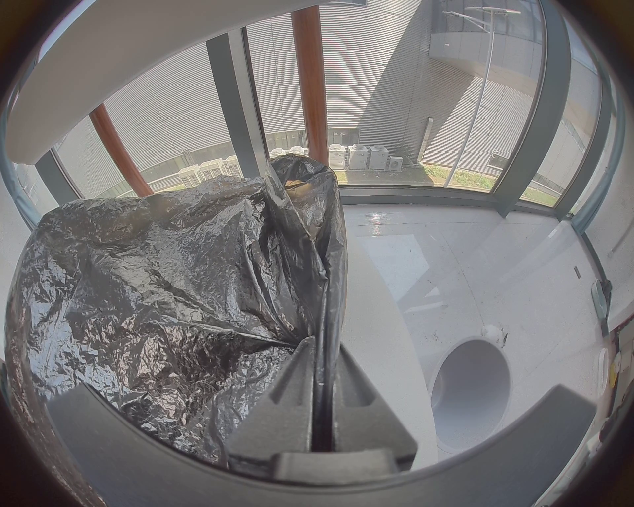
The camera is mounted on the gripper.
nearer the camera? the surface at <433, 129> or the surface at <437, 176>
Looks like the surface at <433, 129>.

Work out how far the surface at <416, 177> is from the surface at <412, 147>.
0.146 m

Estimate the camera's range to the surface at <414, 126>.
Approximately 0.464 m.

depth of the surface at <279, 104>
Maybe 0.412 m.

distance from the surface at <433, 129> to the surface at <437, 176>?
Just about 0.228 m.

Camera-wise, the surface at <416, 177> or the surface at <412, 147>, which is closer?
It looks like the surface at <412, 147> is nearer.

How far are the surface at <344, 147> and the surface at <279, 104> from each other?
Straight line: 0.258 m.

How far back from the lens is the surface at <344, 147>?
Its depth is about 0.536 m.

